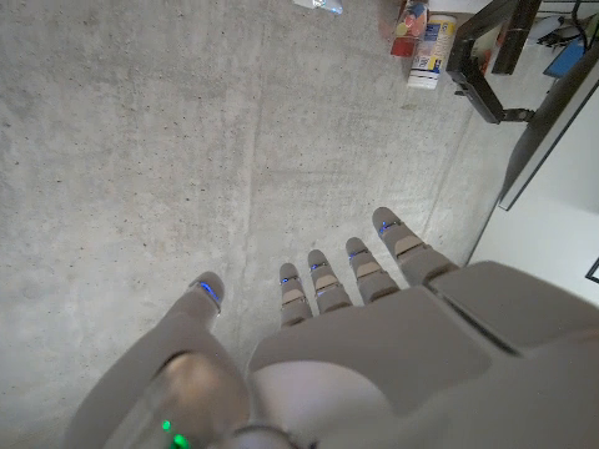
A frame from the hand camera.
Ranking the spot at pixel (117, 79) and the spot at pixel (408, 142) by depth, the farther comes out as the spot at pixel (408, 142).
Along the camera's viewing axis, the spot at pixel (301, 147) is 40.5 inches out.
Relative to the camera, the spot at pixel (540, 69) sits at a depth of 64.1 inches.
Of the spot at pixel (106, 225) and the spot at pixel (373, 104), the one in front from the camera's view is the spot at pixel (106, 225).
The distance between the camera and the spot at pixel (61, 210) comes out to 27.4 inches.
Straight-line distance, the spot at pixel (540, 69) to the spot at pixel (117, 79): 80.0 inches.
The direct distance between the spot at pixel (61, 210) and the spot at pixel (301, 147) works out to 29.7 inches.
